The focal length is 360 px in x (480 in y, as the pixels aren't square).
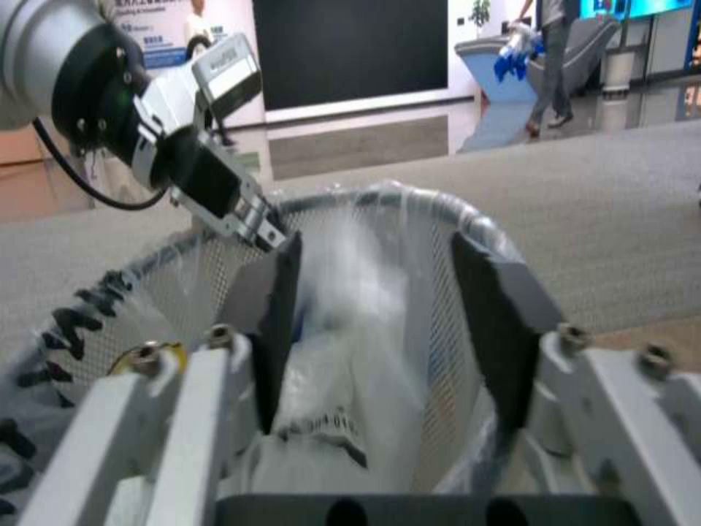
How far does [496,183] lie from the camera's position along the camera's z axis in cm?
187.9

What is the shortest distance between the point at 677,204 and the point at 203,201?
174.1cm

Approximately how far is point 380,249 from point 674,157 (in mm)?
2318

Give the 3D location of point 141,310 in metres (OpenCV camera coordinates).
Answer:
(-0.118, 0.020, 0.197)

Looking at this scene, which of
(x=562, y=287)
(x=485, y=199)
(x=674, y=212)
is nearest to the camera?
(x=562, y=287)

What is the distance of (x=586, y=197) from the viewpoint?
153.4cm

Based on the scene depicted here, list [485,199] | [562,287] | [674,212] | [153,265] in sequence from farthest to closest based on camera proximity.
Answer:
[485,199] → [674,212] → [562,287] → [153,265]

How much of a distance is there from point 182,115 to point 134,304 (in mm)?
86

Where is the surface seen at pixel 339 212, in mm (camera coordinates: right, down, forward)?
(-7, -25, 240)

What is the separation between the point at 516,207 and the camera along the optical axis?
154.6 cm

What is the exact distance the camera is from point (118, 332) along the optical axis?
0.602 ft

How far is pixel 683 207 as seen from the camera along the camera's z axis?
1301 millimetres

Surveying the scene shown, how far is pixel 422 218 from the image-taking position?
0.219m

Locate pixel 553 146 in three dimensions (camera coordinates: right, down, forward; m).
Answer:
(1.385, -0.590, 2.365)

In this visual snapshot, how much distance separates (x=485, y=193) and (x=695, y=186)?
820 mm

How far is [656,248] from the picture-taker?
1086mm

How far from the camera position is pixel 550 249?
3.882 ft

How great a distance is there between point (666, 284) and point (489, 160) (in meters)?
1.493

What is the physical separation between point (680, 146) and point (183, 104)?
2.653m

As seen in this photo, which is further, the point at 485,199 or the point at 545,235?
the point at 485,199

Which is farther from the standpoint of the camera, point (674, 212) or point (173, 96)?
point (674, 212)

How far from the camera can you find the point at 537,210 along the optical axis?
1494mm

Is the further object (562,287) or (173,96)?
(562,287)
